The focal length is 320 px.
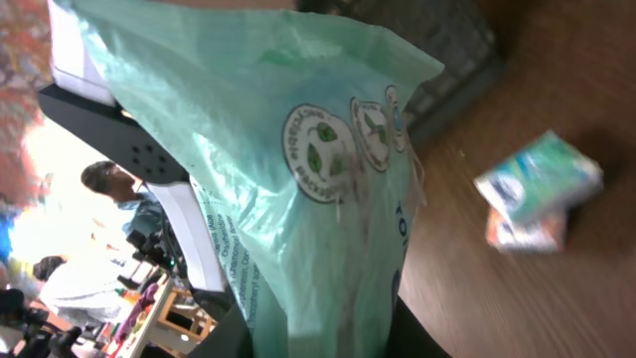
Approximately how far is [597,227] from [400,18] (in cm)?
30.5

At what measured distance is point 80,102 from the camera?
0.898 ft

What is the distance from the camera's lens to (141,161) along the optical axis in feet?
0.977

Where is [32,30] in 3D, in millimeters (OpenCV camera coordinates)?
(-2160, -1127, 2443)

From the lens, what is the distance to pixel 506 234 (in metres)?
0.276

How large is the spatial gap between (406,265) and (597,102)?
0.831ft

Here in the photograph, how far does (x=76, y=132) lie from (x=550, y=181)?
400 mm

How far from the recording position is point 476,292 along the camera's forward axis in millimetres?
297

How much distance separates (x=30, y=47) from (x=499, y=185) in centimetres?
341.6

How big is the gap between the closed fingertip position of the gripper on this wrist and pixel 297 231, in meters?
0.035

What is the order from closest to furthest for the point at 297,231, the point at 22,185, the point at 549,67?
the point at 297,231
the point at 549,67
the point at 22,185

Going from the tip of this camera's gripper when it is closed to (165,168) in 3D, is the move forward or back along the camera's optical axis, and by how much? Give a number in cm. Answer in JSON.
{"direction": "forward", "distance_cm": 20.5}

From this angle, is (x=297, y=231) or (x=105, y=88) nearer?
(x=297, y=231)

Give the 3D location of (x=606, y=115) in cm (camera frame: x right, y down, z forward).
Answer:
(26.8, -5.7, 29.3)

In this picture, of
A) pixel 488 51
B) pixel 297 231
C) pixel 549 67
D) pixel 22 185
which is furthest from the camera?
pixel 22 185

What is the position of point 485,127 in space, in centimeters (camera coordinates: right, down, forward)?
(22.1, -6.5, 41.6)

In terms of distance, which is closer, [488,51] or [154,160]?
[154,160]

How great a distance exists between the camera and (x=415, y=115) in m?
0.486

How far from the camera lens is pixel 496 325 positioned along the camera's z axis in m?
0.266

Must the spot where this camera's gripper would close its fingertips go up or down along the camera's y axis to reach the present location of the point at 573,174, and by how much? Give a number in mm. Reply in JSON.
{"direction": "up", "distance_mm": 38}

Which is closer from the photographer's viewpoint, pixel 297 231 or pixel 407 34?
pixel 297 231

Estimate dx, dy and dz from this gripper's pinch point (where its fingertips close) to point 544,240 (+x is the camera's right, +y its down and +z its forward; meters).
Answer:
(0.185, 0.015, 0.163)

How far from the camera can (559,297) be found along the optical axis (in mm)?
240

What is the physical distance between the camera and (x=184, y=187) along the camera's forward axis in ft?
1.094

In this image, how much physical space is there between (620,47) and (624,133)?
0.117m

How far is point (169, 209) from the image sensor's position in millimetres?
362

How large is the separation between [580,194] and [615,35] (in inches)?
8.57
